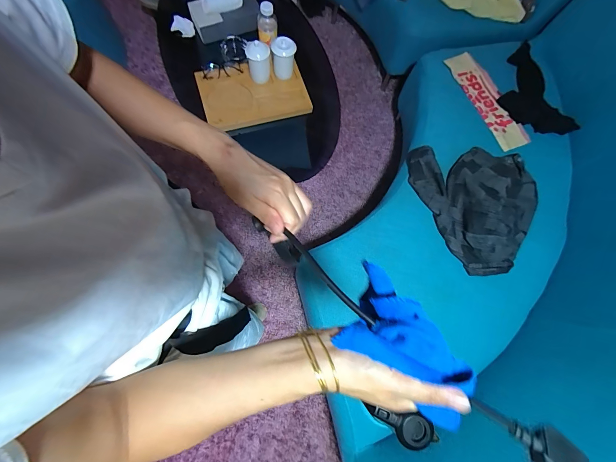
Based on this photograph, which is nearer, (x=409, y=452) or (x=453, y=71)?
(x=409, y=452)

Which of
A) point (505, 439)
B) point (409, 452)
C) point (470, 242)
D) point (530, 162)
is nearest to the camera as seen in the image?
point (505, 439)

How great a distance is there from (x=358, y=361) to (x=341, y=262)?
0.684m

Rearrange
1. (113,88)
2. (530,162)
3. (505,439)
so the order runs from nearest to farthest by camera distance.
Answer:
(113,88) → (505,439) → (530,162)

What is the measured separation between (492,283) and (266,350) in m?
1.139

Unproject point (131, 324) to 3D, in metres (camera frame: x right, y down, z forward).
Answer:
(-0.134, 0.071, 0.219)

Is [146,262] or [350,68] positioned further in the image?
[350,68]

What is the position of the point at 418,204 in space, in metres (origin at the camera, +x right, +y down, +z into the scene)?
(0.386, -0.091, 1.007)

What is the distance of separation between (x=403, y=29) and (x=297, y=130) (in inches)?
31.80

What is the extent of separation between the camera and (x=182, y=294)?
0.296 m

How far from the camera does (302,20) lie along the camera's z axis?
122.0cm

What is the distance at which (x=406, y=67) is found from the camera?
1.575 m

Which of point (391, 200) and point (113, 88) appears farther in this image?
point (391, 200)

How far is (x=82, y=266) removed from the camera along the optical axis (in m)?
0.179

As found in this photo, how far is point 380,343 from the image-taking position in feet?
0.769

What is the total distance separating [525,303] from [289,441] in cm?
108.3

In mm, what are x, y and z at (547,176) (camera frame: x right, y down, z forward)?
(927, -210, 1116)

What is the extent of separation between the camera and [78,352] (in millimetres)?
176

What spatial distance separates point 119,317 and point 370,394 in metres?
0.196

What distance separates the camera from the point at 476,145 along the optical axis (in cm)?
111.1

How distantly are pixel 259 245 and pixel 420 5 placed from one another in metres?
1.404

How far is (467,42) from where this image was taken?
1416mm

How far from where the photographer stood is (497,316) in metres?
1.090
